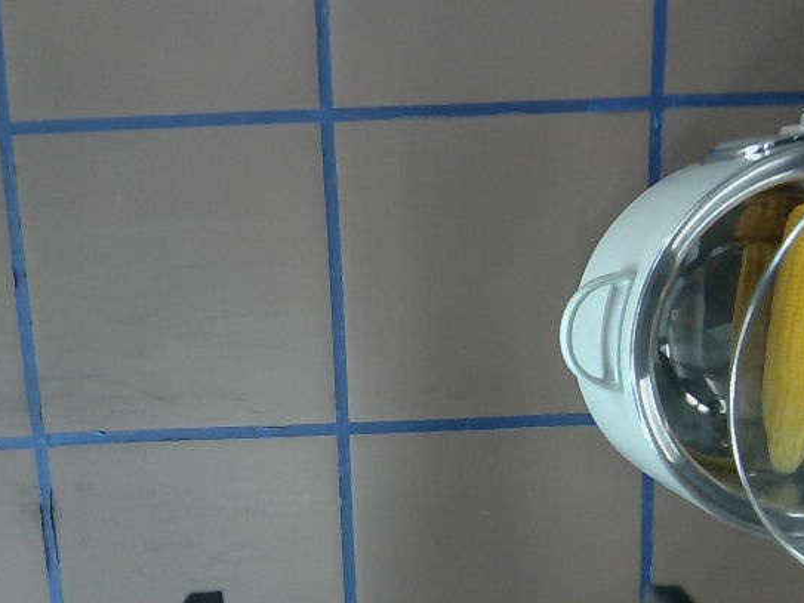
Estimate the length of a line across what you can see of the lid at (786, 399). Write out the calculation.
Physical size ~ 21.1 cm
Opposite edges: (786, 220), (786, 548)
Size in pixels = 548 - 220 = 328 px
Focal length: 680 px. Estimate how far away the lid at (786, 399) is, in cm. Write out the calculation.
Distance from the camera = focal length * physical size / size in pixels = 680 * 21.1 / 328 = 43.7 cm
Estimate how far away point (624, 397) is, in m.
0.41
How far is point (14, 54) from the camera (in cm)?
50.0
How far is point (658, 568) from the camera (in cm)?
55.2
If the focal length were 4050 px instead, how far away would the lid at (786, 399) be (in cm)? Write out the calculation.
Distance from the camera = focal length * physical size / size in pixels = 4050 * 21.1 / 328 = 260.5 cm
